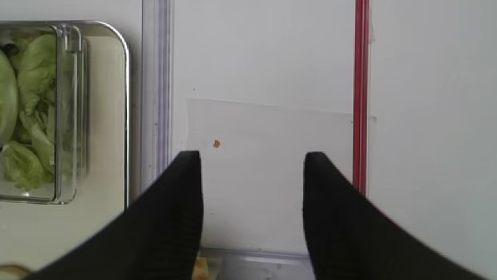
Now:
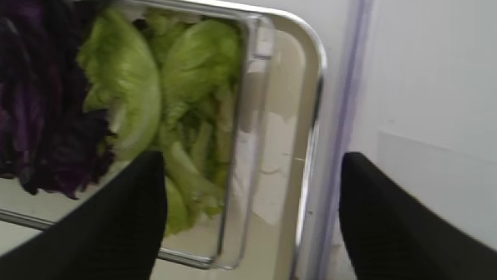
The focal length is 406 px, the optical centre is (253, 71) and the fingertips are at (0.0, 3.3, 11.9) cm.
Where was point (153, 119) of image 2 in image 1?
[13, 109]
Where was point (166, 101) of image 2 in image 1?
[23, 95]
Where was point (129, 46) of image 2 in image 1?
out of view
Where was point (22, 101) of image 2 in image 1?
out of view
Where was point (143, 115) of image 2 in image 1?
[6, 108]
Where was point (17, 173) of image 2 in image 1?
out of view
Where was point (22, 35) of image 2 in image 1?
out of view
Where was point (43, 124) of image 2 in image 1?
out of view
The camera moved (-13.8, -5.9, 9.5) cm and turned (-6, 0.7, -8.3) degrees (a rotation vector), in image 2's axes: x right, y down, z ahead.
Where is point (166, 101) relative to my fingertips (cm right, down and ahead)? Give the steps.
Match in image 1: (23, 95)
Lens distortion: small
Corrected for the turn = (23, 95) rotated by (6, -0.7, 8.3) degrees = (18, 18)
Parallax in x = 18 - 166 = -148 px
Pixels from centre = 18 - 253 = -235 px
Depth = (focal length · move right - pixels from centre · move ahead) / parallax = (406 · (-13.8) - (-235) · 9.5) / (-148) = (-5602.8 - (-2232.5)) / (-148) = -3370.3 / (-148) = 22.8 cm
Right of the camera = (x - centre x) · depth / focal length = (166 - 253) · 22.8 / 406 = -4.9 cm
Down from the camera = (y - centre y) · depth / focal length = (101 - 71) · 22.8 / 406 = 1.7 cm
From the fingertips = (right, down, depth) - fingertips = (-4.9, 1.7, 22.8) - (0.0, 3.3, 11.9) = (-4.9, -1.6, 10.9) cm
Between the fingers? no
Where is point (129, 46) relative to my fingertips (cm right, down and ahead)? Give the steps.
Match in image 1: out of view, so can't triangulate
Depth by eye ≈ 22.4 cm
Right of the camera = (x - centre x) · depth / focal length = (129 - 253) · 22.4 / 406 = -6.8 cm
Down from the camera = (y - centre y) · depth / focal length = (46 - 71) · 22.4 / 406 = -1.4 cm
From the fingertips = (right, down, depth) - fingertips = (-6.8, -1.4, 22.4) - (0.0, 3.3, 11.9) = (-6.8, -4.7, 10.5) cm
Between the fingers? no
